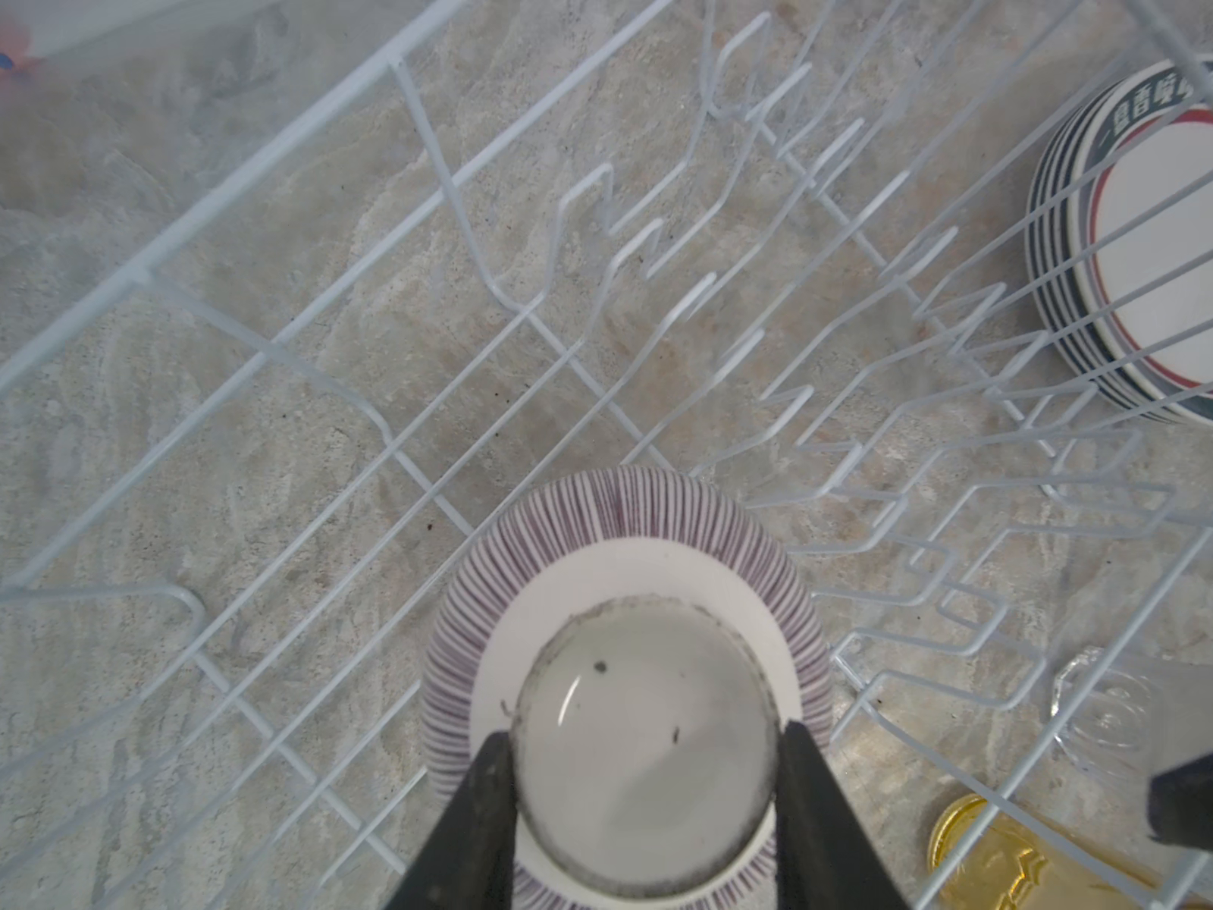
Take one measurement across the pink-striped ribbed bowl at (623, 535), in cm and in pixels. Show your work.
Physical span ≈ 9.5 cm
Edge pixels: (423, 690), (828, 684)
Span in the image = √((828 - 423)² + (690 - 684)²) = 405 px
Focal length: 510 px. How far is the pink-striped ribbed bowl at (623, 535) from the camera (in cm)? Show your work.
Depth = focal length × physical span / span in the image = 510 × 9.5 / 405 = 12.0 cm
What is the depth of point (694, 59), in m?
0.272
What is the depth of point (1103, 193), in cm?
26.1
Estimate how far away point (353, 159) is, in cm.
24.8
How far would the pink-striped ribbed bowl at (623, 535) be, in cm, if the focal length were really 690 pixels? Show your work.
Depth = focal length × physical span / span in the image = 690 × 9.5 / 405 = 16.2 cm
